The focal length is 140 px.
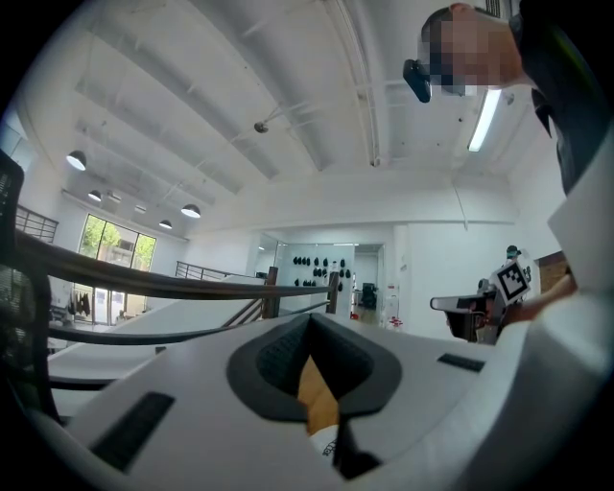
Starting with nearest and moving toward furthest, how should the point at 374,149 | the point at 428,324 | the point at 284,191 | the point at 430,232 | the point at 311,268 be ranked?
the point at 428,324 → the point at 430,232 → the point at 374,149 → the point at 284,191 → the point at 311,268

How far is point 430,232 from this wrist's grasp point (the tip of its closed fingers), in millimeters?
2691

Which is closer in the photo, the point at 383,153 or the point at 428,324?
the point at 428,324

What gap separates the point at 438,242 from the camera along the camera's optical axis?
1.813 meters

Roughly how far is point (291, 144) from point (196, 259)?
5.378m

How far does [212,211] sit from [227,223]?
4.985 ft

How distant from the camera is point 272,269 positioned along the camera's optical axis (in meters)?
2.967

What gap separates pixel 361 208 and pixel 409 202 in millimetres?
863

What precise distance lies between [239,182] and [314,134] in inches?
110.73

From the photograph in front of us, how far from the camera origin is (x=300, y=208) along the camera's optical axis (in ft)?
10.169

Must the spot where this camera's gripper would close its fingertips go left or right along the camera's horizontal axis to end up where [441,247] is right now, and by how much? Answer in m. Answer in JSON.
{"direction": "right", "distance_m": 2.101}

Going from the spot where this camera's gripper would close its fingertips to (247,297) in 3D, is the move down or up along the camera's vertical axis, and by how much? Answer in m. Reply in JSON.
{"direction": "down", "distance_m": 0.251}

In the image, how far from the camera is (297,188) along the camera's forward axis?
3315 mm

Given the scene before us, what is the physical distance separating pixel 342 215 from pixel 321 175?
1.201 meters

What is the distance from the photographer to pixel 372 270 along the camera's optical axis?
612.3cm

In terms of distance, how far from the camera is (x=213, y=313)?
1.841 meters

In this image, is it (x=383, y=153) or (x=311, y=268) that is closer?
(x=383, y=153)

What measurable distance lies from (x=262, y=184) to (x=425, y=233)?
4108 mm

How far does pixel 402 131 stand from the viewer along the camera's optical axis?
1.818 metres

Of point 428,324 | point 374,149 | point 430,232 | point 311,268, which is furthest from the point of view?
point 311,268

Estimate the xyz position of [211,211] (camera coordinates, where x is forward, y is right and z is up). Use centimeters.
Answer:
(492.4, -373.6, 117.8)

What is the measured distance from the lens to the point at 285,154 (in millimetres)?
3018

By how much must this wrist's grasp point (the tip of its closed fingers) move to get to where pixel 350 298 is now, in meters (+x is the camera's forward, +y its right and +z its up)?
(3.759, 1.227, -1.590)

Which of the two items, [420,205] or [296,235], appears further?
[296,235]

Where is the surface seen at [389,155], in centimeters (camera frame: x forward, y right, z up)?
(231.9, 159.7, 167.0)

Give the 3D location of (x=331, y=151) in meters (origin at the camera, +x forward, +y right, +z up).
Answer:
(2.738, 0.507, 1.932)

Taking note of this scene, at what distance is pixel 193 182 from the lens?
3731 millimetres
